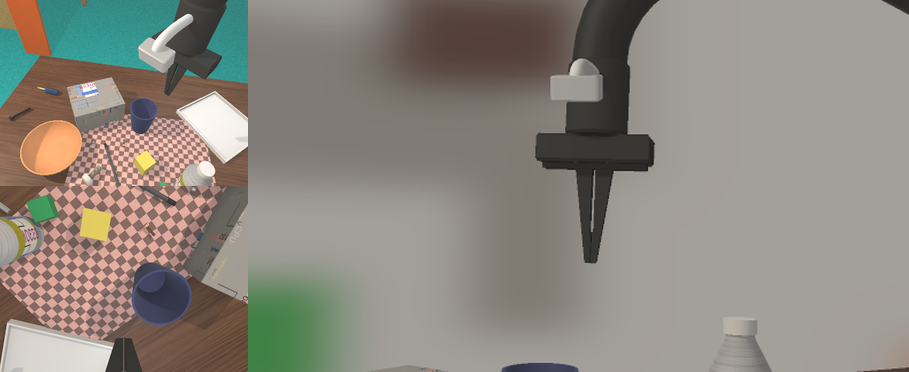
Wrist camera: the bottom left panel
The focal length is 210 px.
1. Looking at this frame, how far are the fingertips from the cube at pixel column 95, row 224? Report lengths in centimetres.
19.1 cm from the fingertips.
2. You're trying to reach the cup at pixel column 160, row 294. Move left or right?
right
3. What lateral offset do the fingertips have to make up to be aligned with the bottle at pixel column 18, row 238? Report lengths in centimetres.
Estimate: 12.6 cm to the left.
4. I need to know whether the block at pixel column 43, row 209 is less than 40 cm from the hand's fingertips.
yes
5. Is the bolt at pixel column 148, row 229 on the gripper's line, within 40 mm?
no
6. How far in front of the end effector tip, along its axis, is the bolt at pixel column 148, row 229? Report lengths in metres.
Approx. 0.202 m.
